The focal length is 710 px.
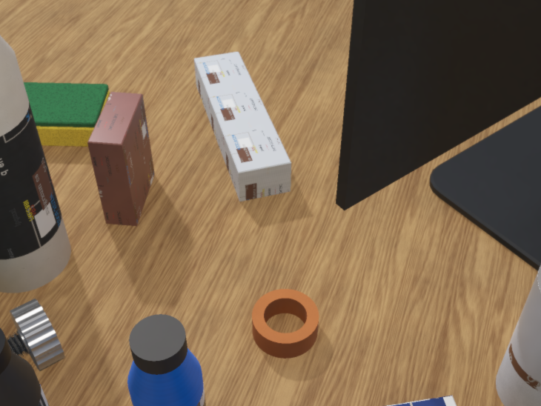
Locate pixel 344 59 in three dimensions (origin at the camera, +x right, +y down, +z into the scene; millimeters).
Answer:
(84, -162, 805)

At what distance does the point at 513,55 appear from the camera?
1.464 ft

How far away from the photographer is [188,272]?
582mm

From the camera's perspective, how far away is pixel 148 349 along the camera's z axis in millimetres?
377

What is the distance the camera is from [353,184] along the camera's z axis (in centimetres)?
41.4

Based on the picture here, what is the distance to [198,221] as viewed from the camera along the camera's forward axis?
0.62 m

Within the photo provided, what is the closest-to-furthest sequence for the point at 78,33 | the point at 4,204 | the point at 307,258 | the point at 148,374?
1. the point at 148,374
2. the point at 4,204
3. the point at 307,258
4. the point at 78,33

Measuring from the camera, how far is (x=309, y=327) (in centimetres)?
52.0

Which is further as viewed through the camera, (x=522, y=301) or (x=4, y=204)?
(x=522, y=301)

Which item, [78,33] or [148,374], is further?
[78,33]

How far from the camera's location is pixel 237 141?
0.65 m

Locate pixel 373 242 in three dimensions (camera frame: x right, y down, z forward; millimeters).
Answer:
(87, 34, 605)

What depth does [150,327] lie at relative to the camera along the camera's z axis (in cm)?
38.7

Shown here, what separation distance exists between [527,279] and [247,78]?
1.080 feet

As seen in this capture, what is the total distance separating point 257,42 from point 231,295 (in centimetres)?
37.2

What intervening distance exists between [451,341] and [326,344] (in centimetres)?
9.4

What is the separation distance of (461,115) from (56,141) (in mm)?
406

